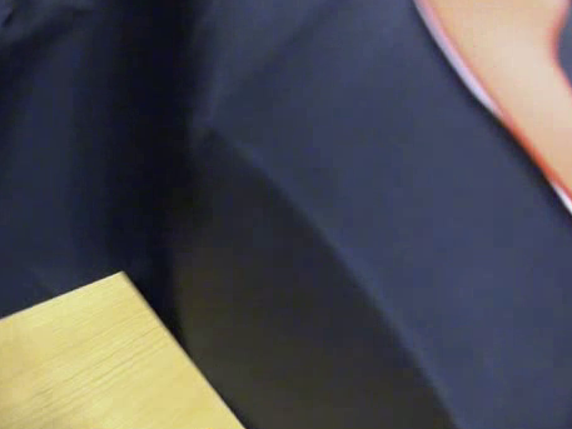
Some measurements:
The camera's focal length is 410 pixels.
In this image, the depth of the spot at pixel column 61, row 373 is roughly 8.7 inches.
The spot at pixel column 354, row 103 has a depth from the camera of 9.8 inches.
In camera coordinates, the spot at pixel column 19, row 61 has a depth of 12.3 inches.
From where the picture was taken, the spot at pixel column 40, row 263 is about 16.3 inches away.
